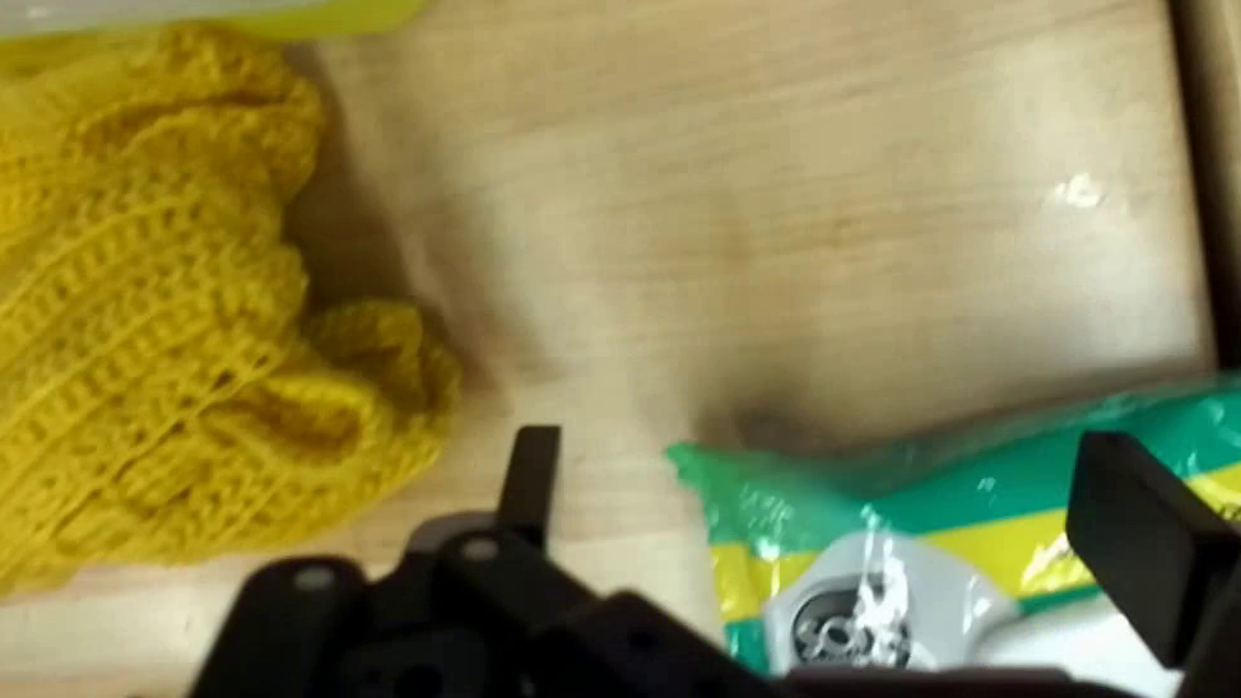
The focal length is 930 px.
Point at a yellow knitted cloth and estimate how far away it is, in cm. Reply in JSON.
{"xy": [139, 341], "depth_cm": 24.1}
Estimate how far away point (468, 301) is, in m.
0.30
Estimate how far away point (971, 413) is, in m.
0.28
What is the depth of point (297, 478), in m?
0.25
